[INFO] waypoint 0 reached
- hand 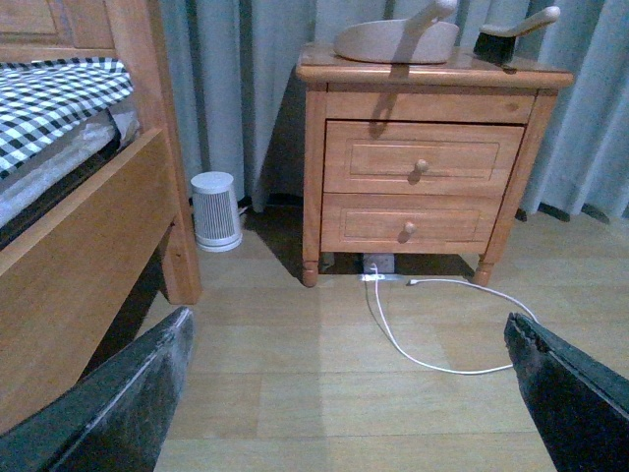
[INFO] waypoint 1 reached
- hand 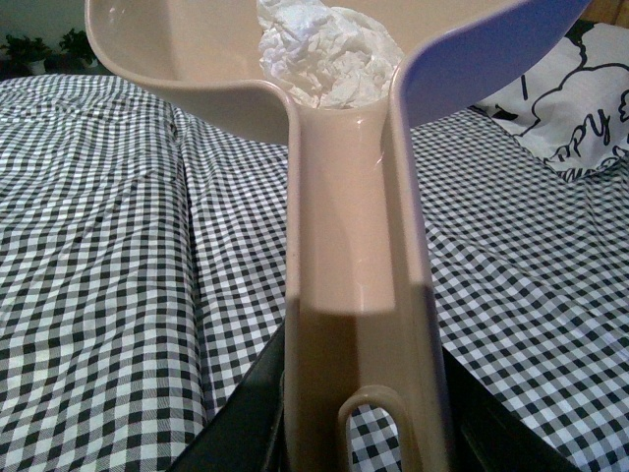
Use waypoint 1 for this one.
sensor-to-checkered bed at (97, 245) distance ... 501 mm
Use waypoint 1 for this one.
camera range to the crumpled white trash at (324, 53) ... 157 mm
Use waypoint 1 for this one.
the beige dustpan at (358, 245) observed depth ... 101 mm
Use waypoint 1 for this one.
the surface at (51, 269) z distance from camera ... 458 mm
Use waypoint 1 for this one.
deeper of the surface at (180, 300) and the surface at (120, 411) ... the surface at (180, 300)
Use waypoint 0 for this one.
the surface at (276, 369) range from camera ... 749 mm
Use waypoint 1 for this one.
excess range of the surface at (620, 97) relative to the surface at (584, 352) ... 310 mm
